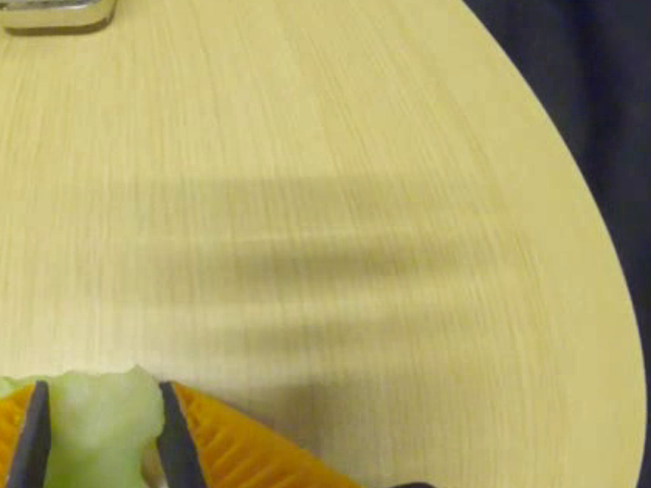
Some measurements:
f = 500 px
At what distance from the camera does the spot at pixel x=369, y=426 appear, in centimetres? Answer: 17.1 centimetres
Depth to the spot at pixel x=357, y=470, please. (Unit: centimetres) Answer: 16.1 centimetres
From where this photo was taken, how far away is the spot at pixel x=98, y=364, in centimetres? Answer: 15.8 centimetres
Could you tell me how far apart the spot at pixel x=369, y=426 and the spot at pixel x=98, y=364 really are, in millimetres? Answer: 101 millimetres
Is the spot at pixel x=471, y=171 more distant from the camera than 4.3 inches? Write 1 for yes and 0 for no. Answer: 1
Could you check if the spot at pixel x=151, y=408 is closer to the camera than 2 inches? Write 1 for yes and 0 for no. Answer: 0
